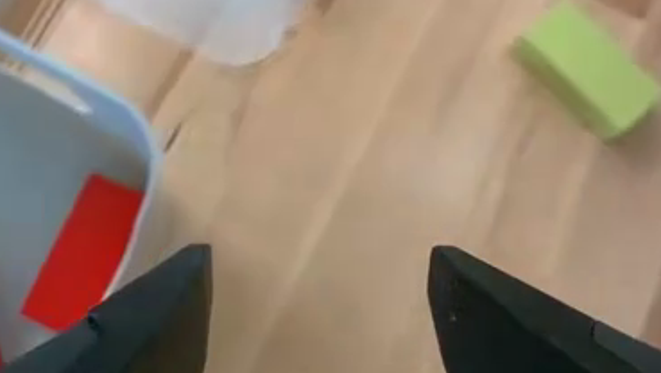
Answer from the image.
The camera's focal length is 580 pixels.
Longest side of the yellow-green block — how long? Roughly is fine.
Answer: 6 cm
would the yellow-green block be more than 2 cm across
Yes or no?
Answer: Yes
